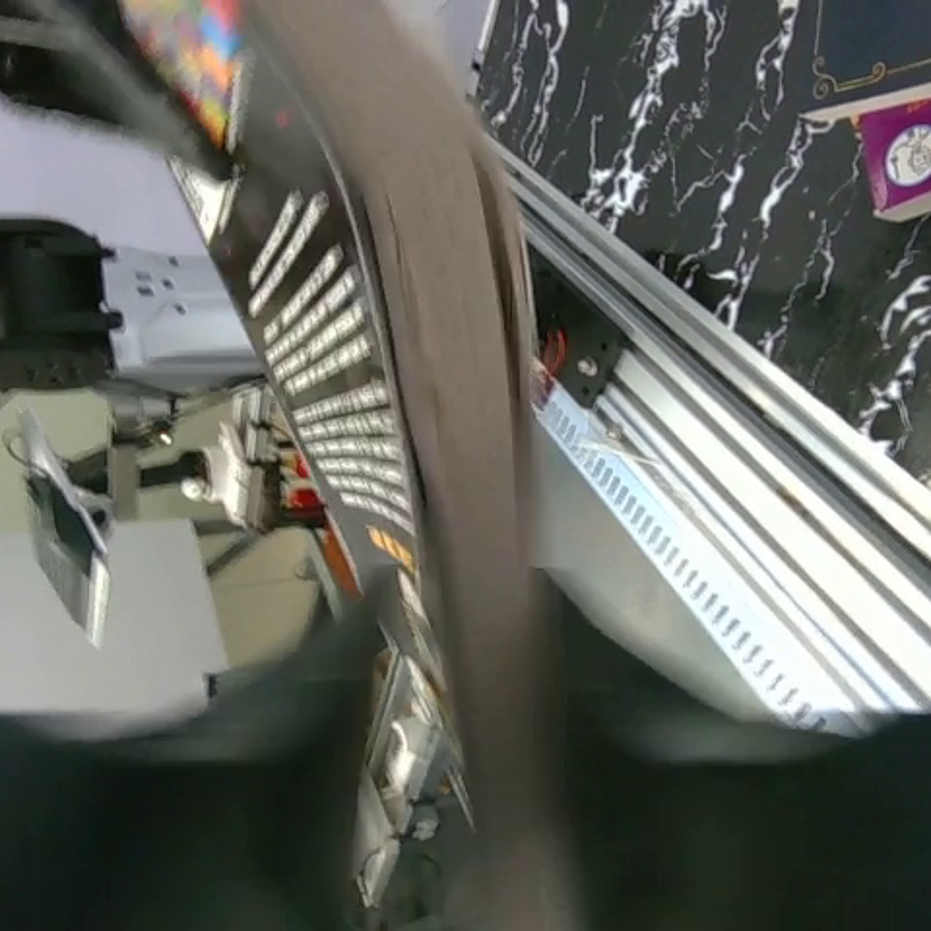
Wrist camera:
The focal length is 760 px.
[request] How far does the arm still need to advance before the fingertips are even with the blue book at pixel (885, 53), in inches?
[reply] Measured along the approach axis, the fingertips are short of the blue book at pixel (885, 53) by 9.4 in.
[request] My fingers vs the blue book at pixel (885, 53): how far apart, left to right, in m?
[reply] The sideways correction needed to align the end effector with the blue book at pixel (885, 53) is 0.167 m to the right.
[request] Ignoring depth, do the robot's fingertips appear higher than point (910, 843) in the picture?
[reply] Yes.
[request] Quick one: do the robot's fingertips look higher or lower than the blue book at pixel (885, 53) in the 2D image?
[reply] In the 2D image, the robot's fingertips appear lower than the blue book at pixel (885, 53).
